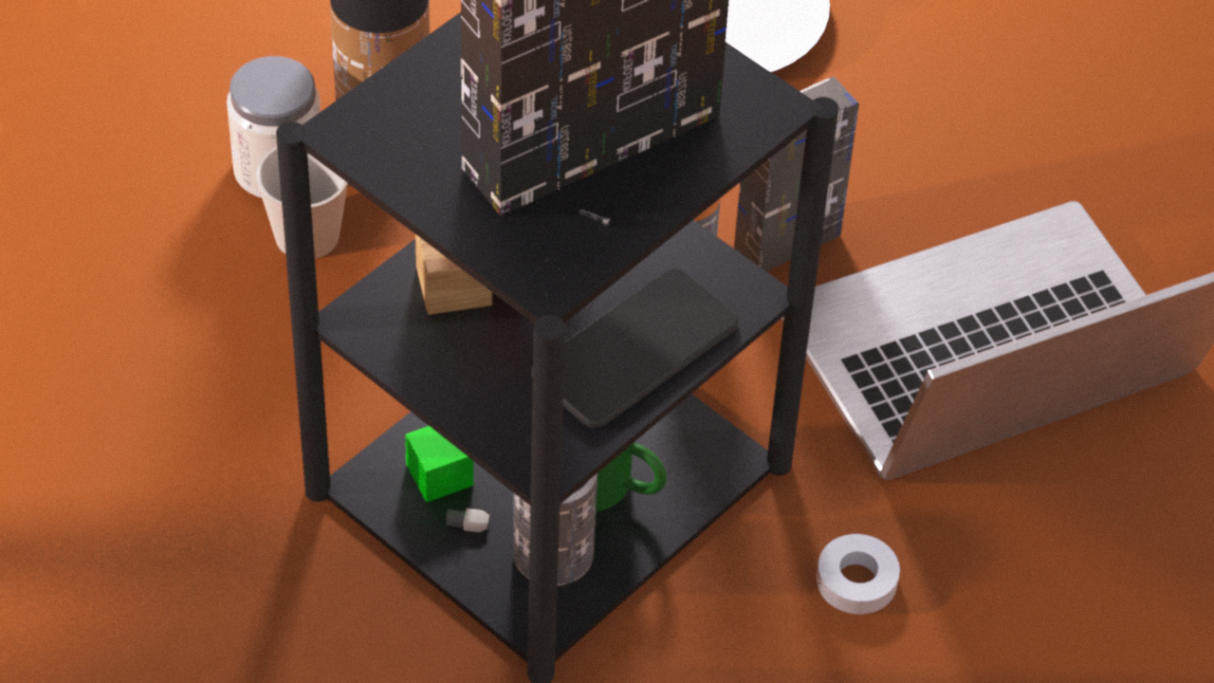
**Between point (546, 317) and the phone located at (641, 345), how far is it in meters?**
0.26

**How far is the phone located at (641, 345) from me, looking through this camera in meters?**
2.31

**Range to point (546, 317) in meters?**
2.06

**Point (935, 422) and the plug located at (469, 520): distance in meters?**
0.39

**From where this photo was taken, how far away is the plug located at (469, 520) in meters?**
2.46

**What's farther from the viewpoint: point (614, 151) or the laptop located at (988, 308)?**
laptop located at (988, 308)

**Check whether the distance from the camera to point (935, 422) is below 1.6 m.**
Nope

